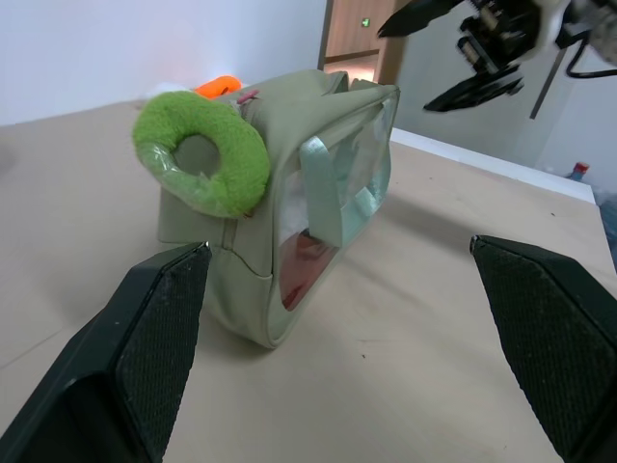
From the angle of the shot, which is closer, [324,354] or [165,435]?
[165,435]

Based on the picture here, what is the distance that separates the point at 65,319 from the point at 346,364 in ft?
0.67

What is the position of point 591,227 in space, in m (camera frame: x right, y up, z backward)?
(0.380, 0.010, -0.513)

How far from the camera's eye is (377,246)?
15.66 inches

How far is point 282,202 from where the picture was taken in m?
0.22

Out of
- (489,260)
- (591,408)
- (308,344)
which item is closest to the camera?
(591,408)

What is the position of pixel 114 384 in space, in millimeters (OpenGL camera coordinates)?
(-30, -22, -56)

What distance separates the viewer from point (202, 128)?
0.20 metres

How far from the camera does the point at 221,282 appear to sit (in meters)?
0.24

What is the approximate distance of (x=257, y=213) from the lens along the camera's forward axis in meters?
0.21

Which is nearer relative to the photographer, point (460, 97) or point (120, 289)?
point (120, 289)

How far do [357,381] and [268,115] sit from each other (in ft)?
0.59

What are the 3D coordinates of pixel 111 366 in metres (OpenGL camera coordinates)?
(-0.030, -0.020, -0.056)

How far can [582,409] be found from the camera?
62mm

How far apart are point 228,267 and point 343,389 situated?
0.11 metres

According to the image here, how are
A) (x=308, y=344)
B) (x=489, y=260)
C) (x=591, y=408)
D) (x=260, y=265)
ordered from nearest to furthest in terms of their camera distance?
(x=591, y=408) < (x=489, y=260) < (x=260, y=265) < (x=308, y=344)

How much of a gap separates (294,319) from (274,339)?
0.107ft

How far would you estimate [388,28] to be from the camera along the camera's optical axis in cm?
31.8

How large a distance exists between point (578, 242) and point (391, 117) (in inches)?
12.62

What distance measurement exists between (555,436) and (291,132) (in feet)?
0.59

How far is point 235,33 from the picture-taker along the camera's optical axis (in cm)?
86.5

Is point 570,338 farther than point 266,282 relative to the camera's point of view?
No

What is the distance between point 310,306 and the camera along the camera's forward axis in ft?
1.02
